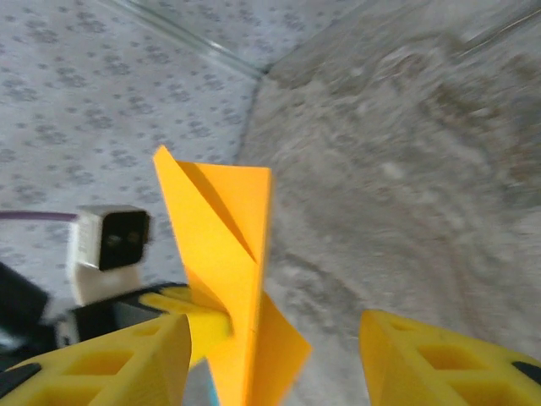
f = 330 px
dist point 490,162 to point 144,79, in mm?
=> 649 millimeters
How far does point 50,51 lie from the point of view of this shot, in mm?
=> Depth: 605 millimeters.
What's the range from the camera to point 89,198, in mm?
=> Roughly 640 millimeters from the viewpoint.
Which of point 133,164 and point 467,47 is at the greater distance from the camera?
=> The more distant is point 133,164.
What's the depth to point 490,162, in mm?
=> I'd estimate 265 millimeters.
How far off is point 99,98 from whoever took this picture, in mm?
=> About 645 millimeters from the camera.
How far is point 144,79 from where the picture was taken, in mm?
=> The depth is 683 millimeters.
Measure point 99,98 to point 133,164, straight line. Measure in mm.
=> 142 millimeters or so.
